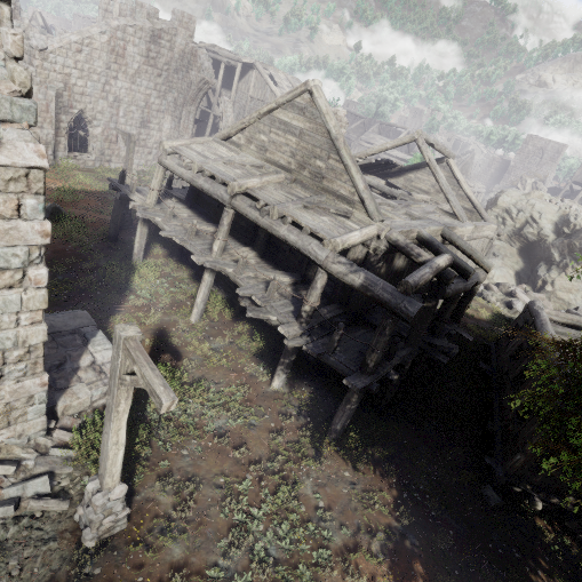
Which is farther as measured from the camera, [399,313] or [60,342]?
[60,342]

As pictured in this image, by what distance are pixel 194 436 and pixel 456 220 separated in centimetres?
1613

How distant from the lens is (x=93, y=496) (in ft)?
21.4

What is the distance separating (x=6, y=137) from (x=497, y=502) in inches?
539

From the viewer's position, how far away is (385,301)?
30.3ft

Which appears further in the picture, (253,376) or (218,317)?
(218,317)

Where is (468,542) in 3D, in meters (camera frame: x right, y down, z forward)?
(4.40, 6.25, 8.96)

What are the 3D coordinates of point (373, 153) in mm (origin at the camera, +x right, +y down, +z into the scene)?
(4725, -7859, 21199)

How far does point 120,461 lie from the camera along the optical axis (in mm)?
6436

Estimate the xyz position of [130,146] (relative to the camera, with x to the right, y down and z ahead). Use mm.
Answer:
(-7810, -7024, 17997)

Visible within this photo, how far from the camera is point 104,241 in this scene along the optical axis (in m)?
17.4

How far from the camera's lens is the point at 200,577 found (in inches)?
270

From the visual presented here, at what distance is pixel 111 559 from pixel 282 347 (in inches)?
311

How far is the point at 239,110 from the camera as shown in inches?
1580

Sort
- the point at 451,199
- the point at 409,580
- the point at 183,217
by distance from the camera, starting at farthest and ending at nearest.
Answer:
the point at 451,199 → the point at 183,217 → the point at 409,580

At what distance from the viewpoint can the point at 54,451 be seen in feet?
26.4

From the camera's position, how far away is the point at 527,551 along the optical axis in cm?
901

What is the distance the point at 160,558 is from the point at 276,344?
25.3ft

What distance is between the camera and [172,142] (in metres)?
14.4

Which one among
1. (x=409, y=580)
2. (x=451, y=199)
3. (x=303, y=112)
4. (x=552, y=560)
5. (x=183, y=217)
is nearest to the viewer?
(x=409, y=580)

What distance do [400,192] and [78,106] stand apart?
22.0m

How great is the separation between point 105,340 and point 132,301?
3498 millimetres

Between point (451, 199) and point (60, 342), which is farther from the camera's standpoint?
point (451, 199)
